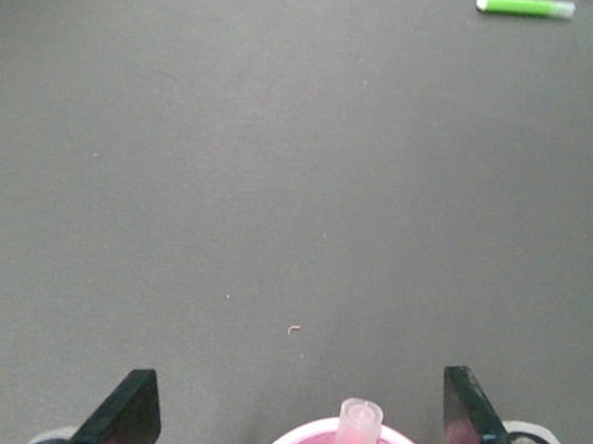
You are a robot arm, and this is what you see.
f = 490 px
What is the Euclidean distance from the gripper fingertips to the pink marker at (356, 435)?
approx. 3.7 centimetres

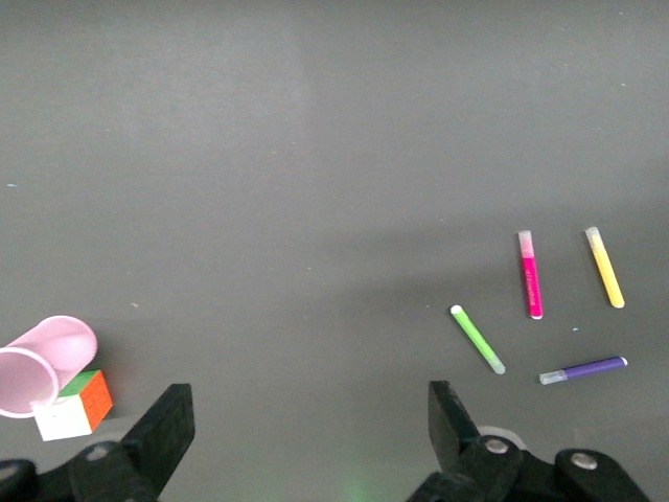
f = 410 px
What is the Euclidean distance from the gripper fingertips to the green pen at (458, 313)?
approx. 44.2 centimetres

